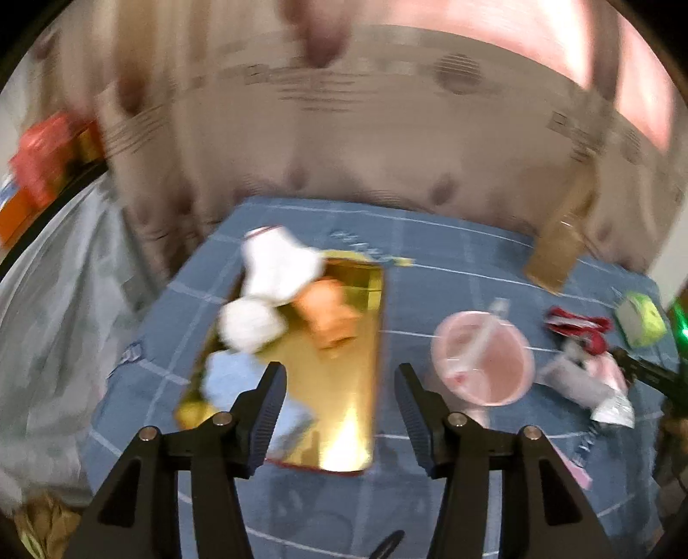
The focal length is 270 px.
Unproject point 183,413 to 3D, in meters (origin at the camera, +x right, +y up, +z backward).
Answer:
(-0.145, -0.109, -0.197)

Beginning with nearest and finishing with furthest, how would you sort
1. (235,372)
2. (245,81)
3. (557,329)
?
1. (235,372)
2. (557,329)
3. (245,81)

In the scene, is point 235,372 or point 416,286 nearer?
point 235,372

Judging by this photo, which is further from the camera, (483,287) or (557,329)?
(483,287)

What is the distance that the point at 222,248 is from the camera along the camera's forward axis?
0.41m

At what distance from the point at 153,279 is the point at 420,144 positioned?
812mm

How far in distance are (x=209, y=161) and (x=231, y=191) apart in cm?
10.5

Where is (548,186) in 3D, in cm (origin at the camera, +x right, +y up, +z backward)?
(41.8, 22.0, -36.6)

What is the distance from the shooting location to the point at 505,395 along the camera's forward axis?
185mm

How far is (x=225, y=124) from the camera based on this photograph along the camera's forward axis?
1.342 feet

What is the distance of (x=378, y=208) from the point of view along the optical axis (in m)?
0.50

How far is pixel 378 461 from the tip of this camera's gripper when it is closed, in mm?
149

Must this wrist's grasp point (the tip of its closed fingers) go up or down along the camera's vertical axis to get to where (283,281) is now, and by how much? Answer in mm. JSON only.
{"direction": "up", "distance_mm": 52}

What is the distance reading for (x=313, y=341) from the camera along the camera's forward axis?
0.30m

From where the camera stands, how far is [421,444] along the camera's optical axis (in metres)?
0.07

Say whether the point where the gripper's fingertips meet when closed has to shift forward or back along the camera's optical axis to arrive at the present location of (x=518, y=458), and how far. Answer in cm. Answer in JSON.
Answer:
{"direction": "back", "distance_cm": 7.7}

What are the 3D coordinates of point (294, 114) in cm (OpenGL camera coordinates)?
(-8.0, 32.7, -38.7)

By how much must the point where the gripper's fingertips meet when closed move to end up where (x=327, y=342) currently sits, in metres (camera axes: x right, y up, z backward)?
(-0.012, -0.015, -0.156)

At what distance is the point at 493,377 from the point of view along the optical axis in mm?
236

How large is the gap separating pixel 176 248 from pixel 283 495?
0.68 metres

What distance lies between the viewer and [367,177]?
465 mm

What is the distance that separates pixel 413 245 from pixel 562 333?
0.28 metres

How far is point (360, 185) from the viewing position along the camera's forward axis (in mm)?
481

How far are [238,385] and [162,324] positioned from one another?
0.18 m

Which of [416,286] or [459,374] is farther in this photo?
[416,286]

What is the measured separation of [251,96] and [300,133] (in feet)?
0.42

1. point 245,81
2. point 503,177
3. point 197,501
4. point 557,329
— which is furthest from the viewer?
point 503,177
